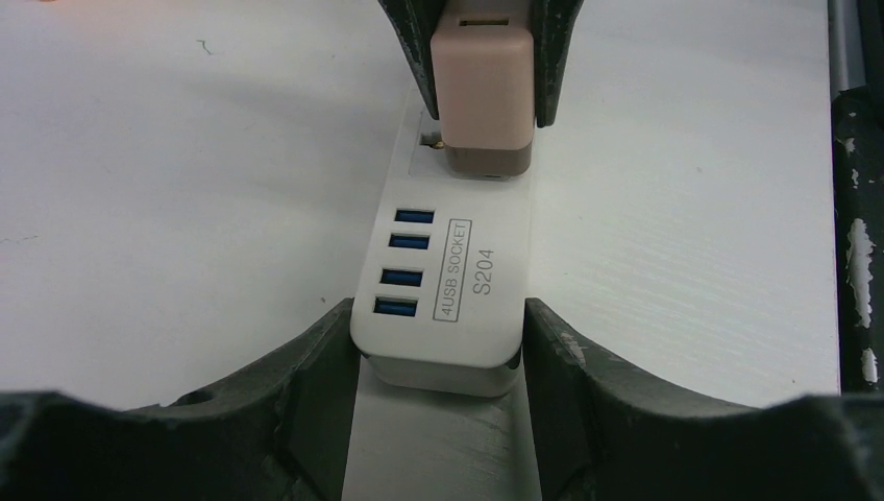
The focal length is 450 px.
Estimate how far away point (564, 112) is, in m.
0.21
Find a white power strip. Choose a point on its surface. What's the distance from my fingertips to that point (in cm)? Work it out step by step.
Where the fingertips would meet: pixel (443, 308), depth ≈ 14.9 cm
White power strip: pixel (437, 318), depth ≈ 12.3 cm
Ahead = object depth - fingertip depth = 12.3 - 14.9 = -2.6 cm
Right of the fingertips ≈ -0.1 cm
Down from the fingertips ≈ 0.0 cm
Distance = sqrt(ahead^2 + right^2 + down^2) = sqrt((-2.6)^2 + (-0.1)^2 + 0.0^2) = 2.6 cm
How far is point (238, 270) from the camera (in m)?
0.17
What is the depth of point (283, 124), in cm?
20.9
